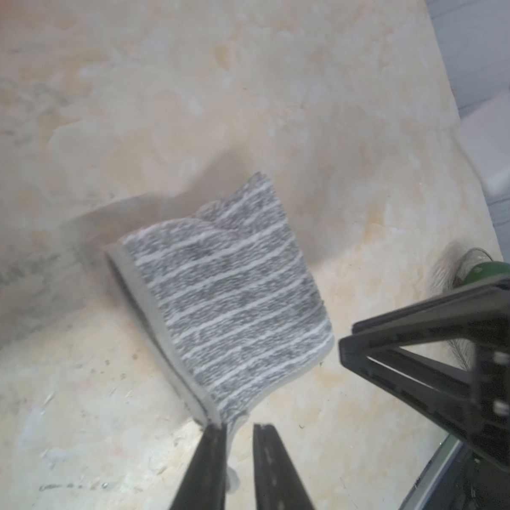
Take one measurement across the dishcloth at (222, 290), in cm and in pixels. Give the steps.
Physical size ≈ 11.2 cm
Edges: (188, 217), (270, 391)
Apparent size = √((270 − 188)² + (391 − 217)²) = 192 px
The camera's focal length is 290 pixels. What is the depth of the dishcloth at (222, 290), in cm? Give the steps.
Distance = focal length × physical size / apparent size = 290 × 11.2 / 192 = 16.9 cm
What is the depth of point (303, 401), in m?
0.234
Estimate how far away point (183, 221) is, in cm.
15.6
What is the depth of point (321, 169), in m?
0.264
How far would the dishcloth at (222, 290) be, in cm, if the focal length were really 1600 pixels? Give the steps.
Distance = focal length × physical size / apparent size = 1600 × 11.2 / 192 = 93.3 cm
